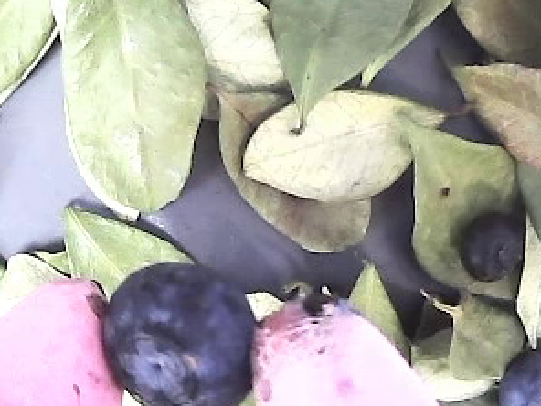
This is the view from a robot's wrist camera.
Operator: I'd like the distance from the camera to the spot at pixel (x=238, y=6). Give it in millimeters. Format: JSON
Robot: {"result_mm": 140}
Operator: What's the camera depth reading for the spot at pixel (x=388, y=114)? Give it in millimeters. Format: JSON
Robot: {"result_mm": 143}
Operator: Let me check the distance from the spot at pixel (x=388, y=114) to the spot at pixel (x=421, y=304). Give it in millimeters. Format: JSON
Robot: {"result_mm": 45}
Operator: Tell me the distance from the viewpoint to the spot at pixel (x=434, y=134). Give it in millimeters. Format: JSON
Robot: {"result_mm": 142}
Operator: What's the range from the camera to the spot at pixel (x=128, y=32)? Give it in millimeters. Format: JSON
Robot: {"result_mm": 132}
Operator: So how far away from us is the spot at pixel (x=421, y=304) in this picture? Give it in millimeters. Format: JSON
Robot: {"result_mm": 152}
